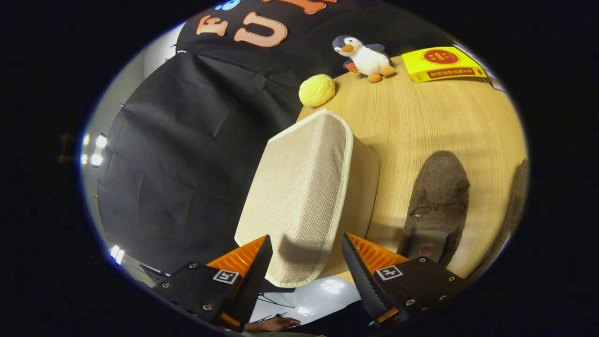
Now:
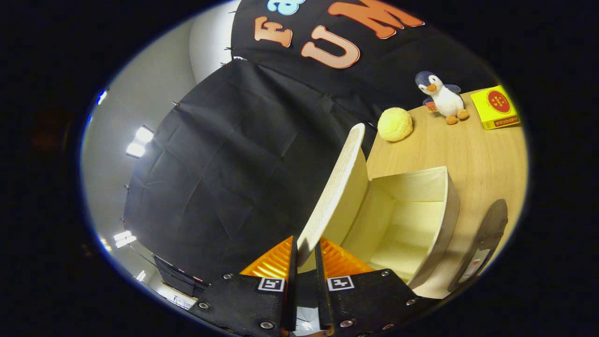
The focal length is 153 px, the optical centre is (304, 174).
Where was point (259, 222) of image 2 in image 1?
[202, 206]
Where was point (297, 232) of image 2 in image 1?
[238, 210]
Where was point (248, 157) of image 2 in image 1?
[183, 142]
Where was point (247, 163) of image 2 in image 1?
[183, 148]
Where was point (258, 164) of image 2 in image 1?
[193, 148]
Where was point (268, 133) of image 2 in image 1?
[201, 116]
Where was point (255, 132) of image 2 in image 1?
[188, 117]
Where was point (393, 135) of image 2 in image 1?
[312, 100]
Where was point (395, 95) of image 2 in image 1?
[327, 65]
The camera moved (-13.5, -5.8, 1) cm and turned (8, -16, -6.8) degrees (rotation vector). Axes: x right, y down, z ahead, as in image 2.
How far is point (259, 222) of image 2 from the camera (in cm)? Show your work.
Match in image 1: (202, 206)
Lens distortion: too large to triangulate
Estimated depth ~ 84.6 cm
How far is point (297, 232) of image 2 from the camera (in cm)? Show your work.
Match in image 1: (238, 210)
Lens distortion: too large to triangulate
Estimated depth ~ 90.5 cm
